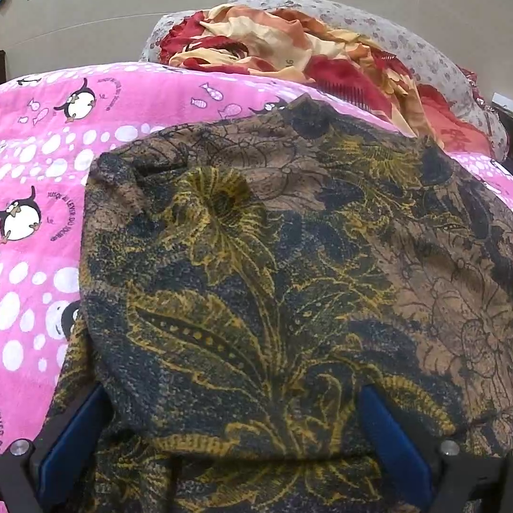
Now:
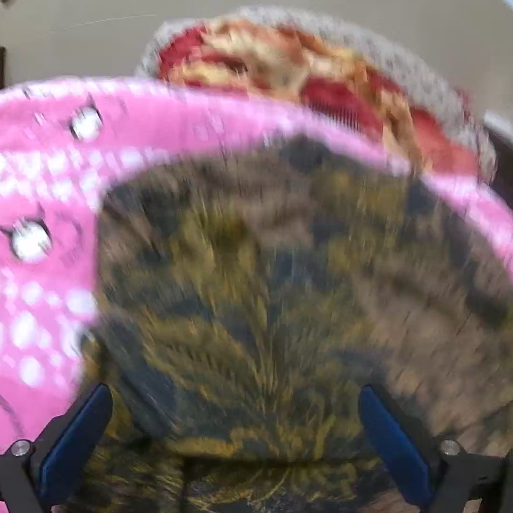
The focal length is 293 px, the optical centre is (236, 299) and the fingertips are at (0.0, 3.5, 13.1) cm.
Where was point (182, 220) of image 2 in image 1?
[177, 186]
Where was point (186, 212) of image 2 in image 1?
[182, 178]
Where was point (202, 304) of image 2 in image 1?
[196, 275]
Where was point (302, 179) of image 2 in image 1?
[308, 142]
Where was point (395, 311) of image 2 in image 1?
[419, 281]
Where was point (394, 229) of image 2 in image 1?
[411, 196]
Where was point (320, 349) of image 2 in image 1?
[337, 324]
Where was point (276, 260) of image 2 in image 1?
[284, 228]
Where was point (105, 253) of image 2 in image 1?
[91, 225]
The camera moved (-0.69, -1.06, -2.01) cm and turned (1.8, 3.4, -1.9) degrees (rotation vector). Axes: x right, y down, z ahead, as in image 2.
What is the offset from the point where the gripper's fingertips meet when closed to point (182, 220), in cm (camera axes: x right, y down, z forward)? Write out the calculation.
In image 1: (177, 186)
Lens distortion: too large to triangulate
Estimated depth ~ 16.6 cm
Right of the camera ~ -3.2 cm
Down from the camera ~ -4.6 cm
From the fingertips = (right, down, depth) - fingertips = (-3.2, -4.6, 16.6) - (0.0, 3.5, 13.1) = (-3.2, -8.1, 3.5) cm
Would the fingertips close on that exact spot? no
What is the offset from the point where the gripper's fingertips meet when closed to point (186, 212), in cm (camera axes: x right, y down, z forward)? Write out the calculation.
In image 1: (182, 178)
Lens distortion: too large to triangulate
Estimated depth ~ 17.6 cm
Right of the camera ~ -3.1 cm
Down from the camera ~ -5.4 cm
From the fingertips = (right, down, depth) - fingertips = (-3.1, -5.4, 17.6) - (0.0, 3.5, 13.1) = (-3.1, -8.9, 4.5) cm
Would the fingertips close on that exact spot? no
